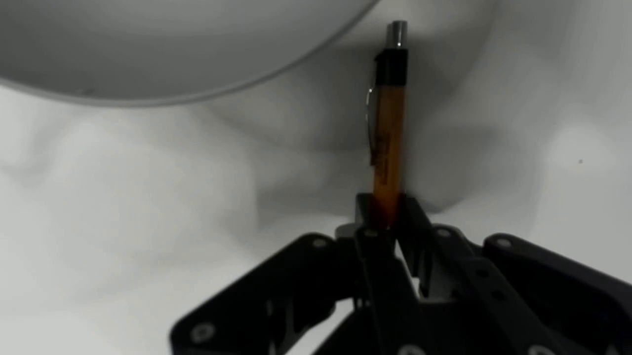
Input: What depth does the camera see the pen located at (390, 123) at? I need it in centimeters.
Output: 15.0 centimeters
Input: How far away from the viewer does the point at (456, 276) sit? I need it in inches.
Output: 3.8 inches
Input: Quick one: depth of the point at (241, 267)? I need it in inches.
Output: 7.3 inches
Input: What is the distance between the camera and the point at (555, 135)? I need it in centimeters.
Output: 16.5 centimeters
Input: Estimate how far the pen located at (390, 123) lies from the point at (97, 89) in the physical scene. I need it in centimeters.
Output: 10.3 centimeters
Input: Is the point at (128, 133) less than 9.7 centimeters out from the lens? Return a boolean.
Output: False
